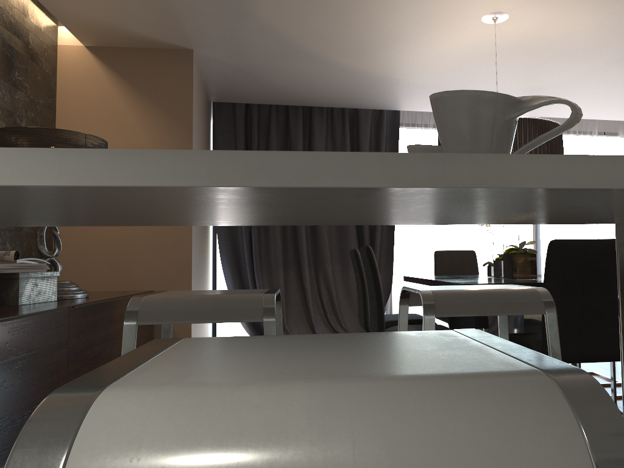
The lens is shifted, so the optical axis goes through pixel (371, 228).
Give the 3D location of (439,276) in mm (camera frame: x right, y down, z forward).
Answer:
(489, 347, 3852)

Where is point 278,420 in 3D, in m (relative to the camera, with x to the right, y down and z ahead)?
(-0.05, 0.11, 0.30)

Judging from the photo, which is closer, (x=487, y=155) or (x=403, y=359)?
(x=403, y=359)

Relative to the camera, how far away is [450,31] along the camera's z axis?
3.81 metres

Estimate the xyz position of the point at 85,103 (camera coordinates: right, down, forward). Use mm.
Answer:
(-2104, -923, 3946)

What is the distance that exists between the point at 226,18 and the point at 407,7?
120 cm

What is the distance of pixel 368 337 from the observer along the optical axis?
0.53 metres

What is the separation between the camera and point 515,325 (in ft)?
10.4

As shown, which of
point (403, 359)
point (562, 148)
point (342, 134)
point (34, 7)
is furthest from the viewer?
point (342, 134)

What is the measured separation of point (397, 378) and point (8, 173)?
48cm

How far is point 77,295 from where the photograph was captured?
120 inches

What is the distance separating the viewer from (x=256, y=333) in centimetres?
559

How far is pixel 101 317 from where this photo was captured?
2.89 metres

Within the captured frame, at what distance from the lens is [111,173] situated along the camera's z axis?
1.89 ft

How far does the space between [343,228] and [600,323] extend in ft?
12.1

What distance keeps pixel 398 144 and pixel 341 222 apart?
4964mm

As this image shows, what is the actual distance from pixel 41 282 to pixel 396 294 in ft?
12.9

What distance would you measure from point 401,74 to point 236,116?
1943 millimetres

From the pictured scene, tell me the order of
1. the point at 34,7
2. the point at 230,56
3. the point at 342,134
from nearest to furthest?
the point at 34,7 → the point at 230,56 → the point at 342,134

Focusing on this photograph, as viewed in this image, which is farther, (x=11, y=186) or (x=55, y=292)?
(x=55, y=292)

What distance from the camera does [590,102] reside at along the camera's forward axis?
220 inches

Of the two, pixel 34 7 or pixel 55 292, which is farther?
pixel 34 7

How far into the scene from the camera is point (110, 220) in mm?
1008
